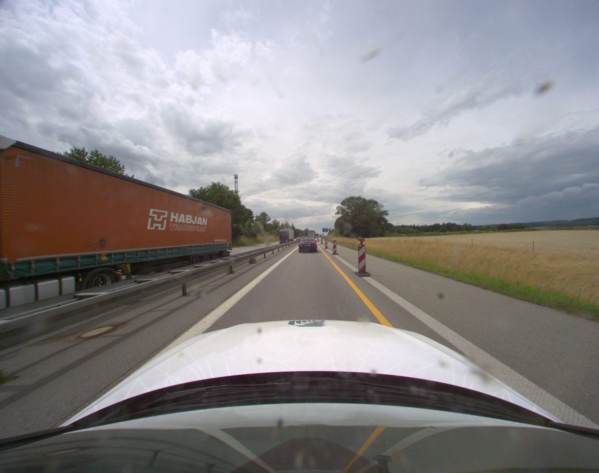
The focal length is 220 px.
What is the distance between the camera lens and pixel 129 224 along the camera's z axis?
8.01 meters

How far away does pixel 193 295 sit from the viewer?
642 cm

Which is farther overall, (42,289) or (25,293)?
(42,289)

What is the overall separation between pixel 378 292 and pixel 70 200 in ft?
28.3

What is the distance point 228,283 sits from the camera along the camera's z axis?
7.91m

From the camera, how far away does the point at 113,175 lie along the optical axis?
7.26 metres

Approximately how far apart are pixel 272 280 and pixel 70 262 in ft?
18.3

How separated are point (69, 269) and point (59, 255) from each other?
438 millimetres

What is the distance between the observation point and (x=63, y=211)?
19.5 ft

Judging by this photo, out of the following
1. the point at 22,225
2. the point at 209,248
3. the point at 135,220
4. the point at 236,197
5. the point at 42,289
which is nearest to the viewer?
the point at 22,225

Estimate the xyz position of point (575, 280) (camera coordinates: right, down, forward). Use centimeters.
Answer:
(1071, 177, 884)

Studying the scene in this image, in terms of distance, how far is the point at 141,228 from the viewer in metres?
8.48

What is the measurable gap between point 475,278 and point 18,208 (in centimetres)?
1213

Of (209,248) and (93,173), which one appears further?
(209,248)

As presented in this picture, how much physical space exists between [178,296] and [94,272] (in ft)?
9.12

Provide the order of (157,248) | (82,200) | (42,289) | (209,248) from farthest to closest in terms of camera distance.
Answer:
(209,248), (157,248), (82,200), (42,289)

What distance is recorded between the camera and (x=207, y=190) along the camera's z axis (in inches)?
1878

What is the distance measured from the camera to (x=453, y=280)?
7.43 meters

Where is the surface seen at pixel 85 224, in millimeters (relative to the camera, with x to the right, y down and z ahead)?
(-6254, -292, 6416)

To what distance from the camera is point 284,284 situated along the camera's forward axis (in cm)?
723

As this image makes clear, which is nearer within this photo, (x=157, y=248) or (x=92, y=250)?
(x=92, y=250)

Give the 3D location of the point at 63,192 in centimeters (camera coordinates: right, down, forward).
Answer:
(-634, -110, 591)

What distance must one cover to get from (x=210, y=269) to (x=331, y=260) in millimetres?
8153
